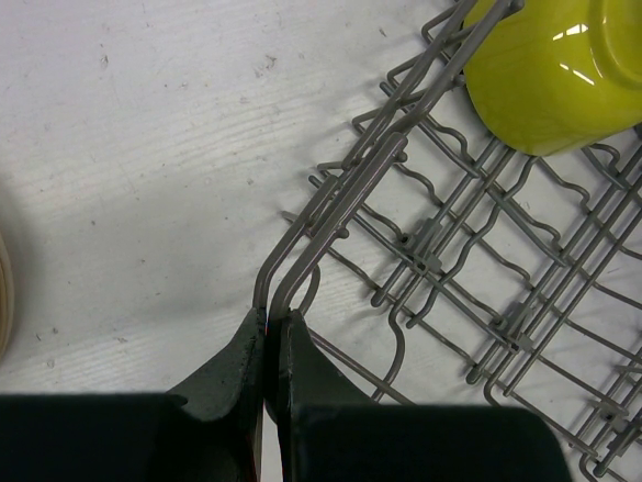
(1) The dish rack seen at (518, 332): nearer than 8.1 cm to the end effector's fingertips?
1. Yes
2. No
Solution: 2.
